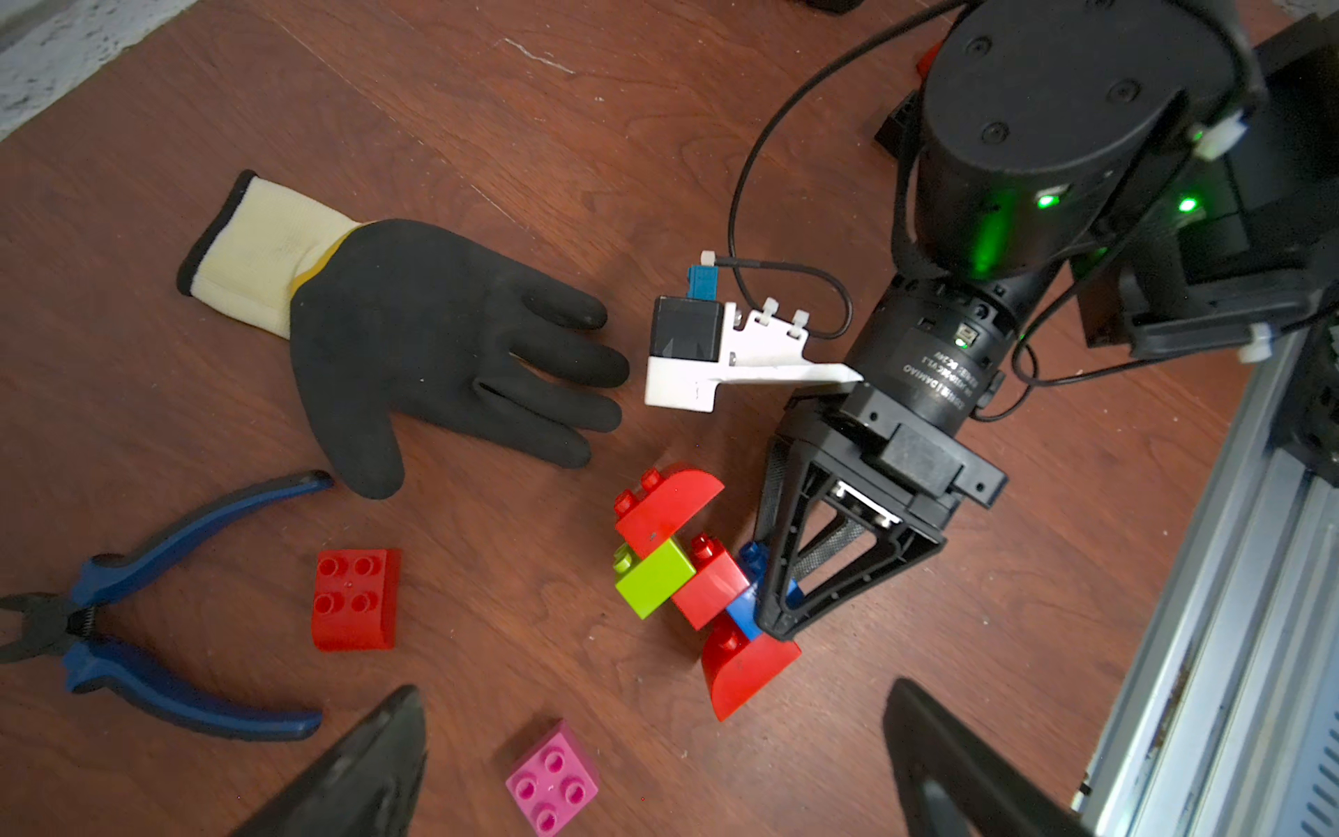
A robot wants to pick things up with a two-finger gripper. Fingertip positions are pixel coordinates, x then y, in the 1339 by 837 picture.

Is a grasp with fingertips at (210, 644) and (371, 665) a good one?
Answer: No

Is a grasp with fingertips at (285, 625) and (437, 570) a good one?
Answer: Yes

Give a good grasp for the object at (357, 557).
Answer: [[307, 600], [417, 596]]

